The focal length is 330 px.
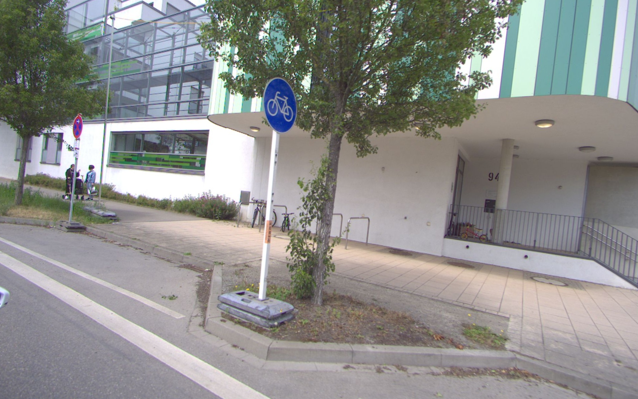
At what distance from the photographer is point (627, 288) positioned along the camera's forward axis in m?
7.97

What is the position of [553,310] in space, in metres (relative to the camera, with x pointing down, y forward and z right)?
(1.82, 5.57, 3.99)

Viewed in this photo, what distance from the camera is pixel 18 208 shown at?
9.87 meters

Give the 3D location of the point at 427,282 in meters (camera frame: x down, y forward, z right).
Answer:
(1.61, 6.64, 2.19)

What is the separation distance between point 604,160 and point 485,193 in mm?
3596

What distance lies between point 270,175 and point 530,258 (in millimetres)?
9599

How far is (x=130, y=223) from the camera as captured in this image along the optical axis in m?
10.4

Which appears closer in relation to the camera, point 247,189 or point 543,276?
point 543,276

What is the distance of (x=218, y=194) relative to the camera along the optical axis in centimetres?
1534

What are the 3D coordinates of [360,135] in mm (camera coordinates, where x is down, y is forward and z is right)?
(-953, 5145, 642)

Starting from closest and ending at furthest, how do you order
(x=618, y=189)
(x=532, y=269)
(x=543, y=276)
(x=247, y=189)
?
1. (x=543, y=276)
2. (x=532, y=269)
3. (x=618, y=189)
4. (x=247, y=189)

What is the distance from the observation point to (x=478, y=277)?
7.54 m

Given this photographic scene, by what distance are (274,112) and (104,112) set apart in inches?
437

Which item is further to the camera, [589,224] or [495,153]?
[495,153]

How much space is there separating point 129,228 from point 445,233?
9.40 m

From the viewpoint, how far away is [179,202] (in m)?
14.6

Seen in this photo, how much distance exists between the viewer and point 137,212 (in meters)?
13.2

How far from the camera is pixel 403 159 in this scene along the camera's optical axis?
11.0m

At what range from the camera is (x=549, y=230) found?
38.0ft

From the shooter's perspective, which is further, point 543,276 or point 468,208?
point 468,208

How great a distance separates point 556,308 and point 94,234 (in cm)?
1045

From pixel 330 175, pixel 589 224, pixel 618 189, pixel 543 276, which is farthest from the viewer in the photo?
pixel 618 189

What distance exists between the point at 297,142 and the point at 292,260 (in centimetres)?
674
